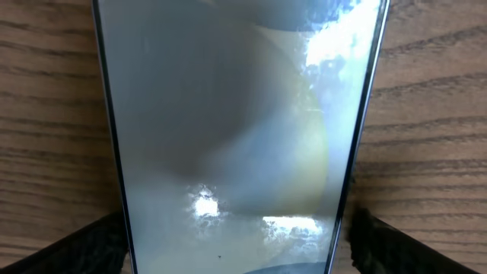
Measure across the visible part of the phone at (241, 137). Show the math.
Physical size ~ 7.4 cm
Edge pixels: (112, 137), (360, 137)
Apparent size = 360 - 112 = 248 px
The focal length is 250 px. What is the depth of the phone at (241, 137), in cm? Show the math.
Distance from the camera = focal length * physical size / apparent size = 250 * 7.4 / 248 = 7.5 cm
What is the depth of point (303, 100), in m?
0.069
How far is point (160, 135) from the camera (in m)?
0.074
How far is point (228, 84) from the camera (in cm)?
6.8
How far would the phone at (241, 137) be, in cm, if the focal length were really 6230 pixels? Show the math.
Distance from the camera = focal length * physical size / apparent size = 6230 * 7.4 / 248 = 185.9 cm
